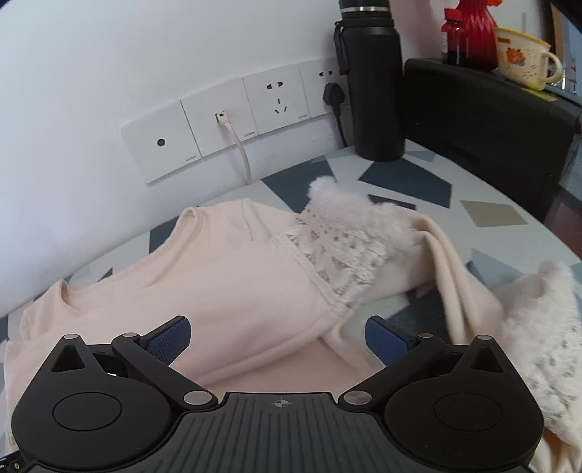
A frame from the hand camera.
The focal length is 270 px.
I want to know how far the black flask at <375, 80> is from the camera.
281 millimeters

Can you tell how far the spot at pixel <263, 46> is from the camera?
280 millimeters

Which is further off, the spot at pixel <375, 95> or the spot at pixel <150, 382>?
The spot at pixel <375, 95>

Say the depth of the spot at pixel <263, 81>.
308 millimeters

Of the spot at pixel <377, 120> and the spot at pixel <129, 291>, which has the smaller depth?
The spot at pixel <129, 291>

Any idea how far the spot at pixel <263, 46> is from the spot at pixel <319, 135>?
165 millimeters

